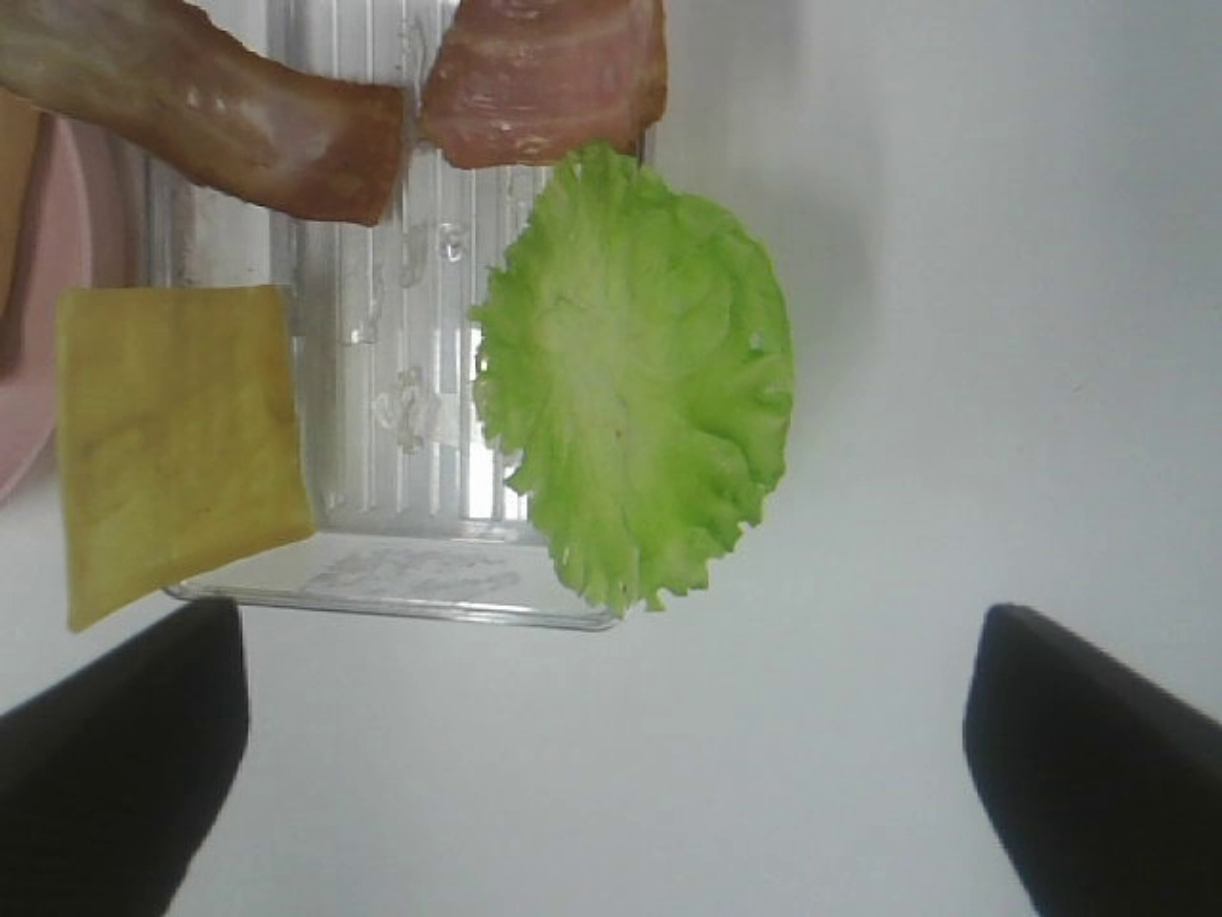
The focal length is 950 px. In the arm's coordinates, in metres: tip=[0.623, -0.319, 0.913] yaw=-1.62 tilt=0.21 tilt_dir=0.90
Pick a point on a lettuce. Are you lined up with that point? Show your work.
Lettuce: pixel (640, 373)
Where the gripper would land: (677, 450)
Error right in the picture ≈ -0.010 m
Error up in the picture ≈ 0.016 m
Picture right, in the arm's axes = (cos(yaw), sin(yaw)) = (cos(-1.62), sin(-1.62)) = (-0.049, -0.999)
Picture up, in the arm's axes = (-sin(yaw), cos(yaw)) = (0.999, -0.049)
Move = error right * picture right + error up * picture up = -0.010 * (-0.049, -0.999) + 0.016 * (0.999, -0.049) = (0.016, 0.009) m
Goal = tip + move = (0.623, -0.319) + (0.016, 0.009) = (0.639, -0.310) m
Distance to move = sqrt(0.016^2 + 0.009^2) = 0.018 m
Lined up (within 0.02 m)? 0.018 < 0.02, so yes
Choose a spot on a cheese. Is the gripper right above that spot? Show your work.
Cheese: pixel (174, 440)
Where the gripper would land: (677, 450)
Error right in the picture ≈ -0.134 m
Error up in the picture ≈ -0.008 m
Picture right, in the arm's axes = (cos(yaw), sin(yaw)) = (cos(-1.62), sin(-1.62)) = (-0.049, -0.999)
Picture up, in the arm's axes = (-sin(yaw), cos(yaw)) = (0.999, -0.049)
Move = error right * picture right + error up * picture up = -0.134 * (-0.049, -0.999) + (-0.008) * (0.999, -0.049) = (-0.001, 0.134) m
Goal = tip + move = (0.623, -0.319) + (-0.001, 0.134) = (0.622, -0.185) m
Distance to move = sqrt((-0.001)^2 + 0.134^2) = 0.134 m
Lined up (within 0.02 m)? 0.134 >= 0.02, so no
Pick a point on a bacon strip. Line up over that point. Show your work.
Bacon strip: pixel (212, 106)
Where the gripper would land: (677, 450)
Error right in the picture ≈ -0.133 m
Error up in the picture ≈ 0.079 m
Picture right, in the arm's axes = (cos(yaw), sin(yaw)) = (cos(-1.62), sin(-1.62)) = (-0.049, -0.999)
Picture up, in the arm's axes = (-sin(yaw), cos(yaw)) = (0.999, -0.049)
Move = error right * picture right + error up * picture up = -0.133 * (-0.049, -0.999) + 0.079 * (0.999, -0.049) = (0.085, 0.129) m
Goal = tip + move = (0.623, -0.319) + (0.085, 0.129) = (0.708, -0.190) m
Distance to move = sqrt(0.085^2 + 0.129^2) = 0.154 m
Lined up already (within 0.02 m)? 0.154 >= 0.02, so no
